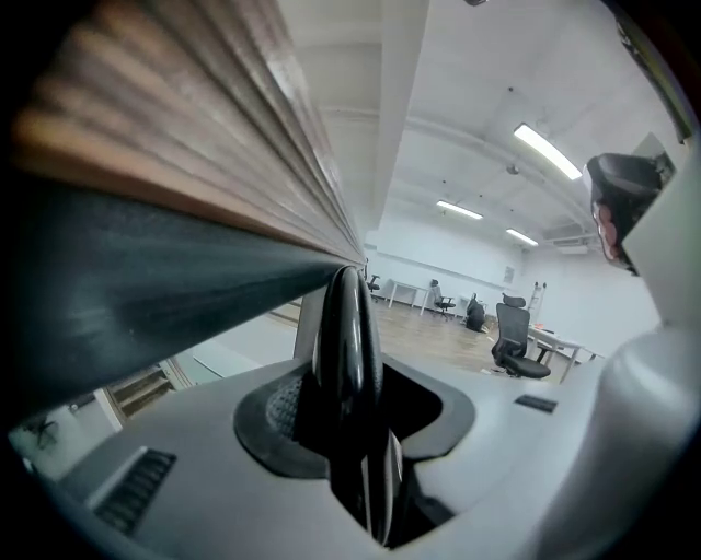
- the point at x=437, y=369 distance from lens: 1.57 m
- distance from camera to the point at x=428, y=318: 4.16 m
- d(the point at x=477, y=197, the point at x=383, y=202): 2.85 m
- distance to the point at x=477, y=197 minus distance to the point at x=383, y=202: 0.62 m
- distance from camera to the point at x=471, y=172: 2.70 m
- the point at x=446, y=307 z distance from camera: 4.64 m
